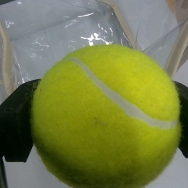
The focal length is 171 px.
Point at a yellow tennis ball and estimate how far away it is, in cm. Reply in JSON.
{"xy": [106, 117], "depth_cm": 6.2}
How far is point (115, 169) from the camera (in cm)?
6.1
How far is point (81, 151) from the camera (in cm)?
6.2
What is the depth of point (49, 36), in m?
0.353
